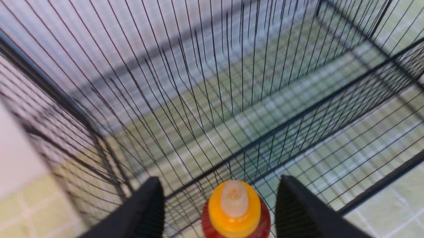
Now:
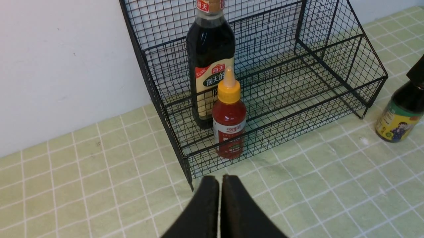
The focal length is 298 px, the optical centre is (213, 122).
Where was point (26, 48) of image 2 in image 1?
out of view
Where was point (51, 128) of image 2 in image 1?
out of view
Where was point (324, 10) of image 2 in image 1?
out of view
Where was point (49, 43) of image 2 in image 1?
out of view
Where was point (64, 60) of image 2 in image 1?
out of view
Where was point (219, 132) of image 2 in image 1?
out of view
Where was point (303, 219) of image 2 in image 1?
out of view
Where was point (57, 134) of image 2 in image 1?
out of view
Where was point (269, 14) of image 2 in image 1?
out of view
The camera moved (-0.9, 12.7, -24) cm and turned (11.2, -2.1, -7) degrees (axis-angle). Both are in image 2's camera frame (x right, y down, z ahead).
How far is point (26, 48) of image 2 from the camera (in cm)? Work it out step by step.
In image 1: out of view, so can't triangulate
Depth ≈ 44.9 cm
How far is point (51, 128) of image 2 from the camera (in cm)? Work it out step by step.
In image 1: out of view, so can't triangulate
Depth ≈ 57.9 cm
